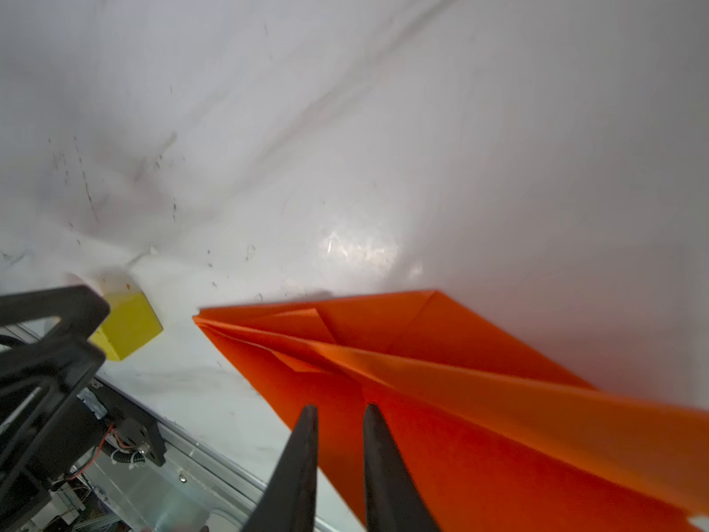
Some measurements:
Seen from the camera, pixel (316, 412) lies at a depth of 91 mm.
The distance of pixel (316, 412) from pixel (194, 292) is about 109 mm.
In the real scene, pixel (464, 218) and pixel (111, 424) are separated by 404 mm, point to point.
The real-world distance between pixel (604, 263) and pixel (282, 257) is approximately 104 mm.
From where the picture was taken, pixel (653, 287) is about 78 mm away.
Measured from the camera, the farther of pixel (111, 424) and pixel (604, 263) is pixel (111, 424).
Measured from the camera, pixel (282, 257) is 123 mm away.
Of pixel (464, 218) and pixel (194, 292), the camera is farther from pixel (194, 292).
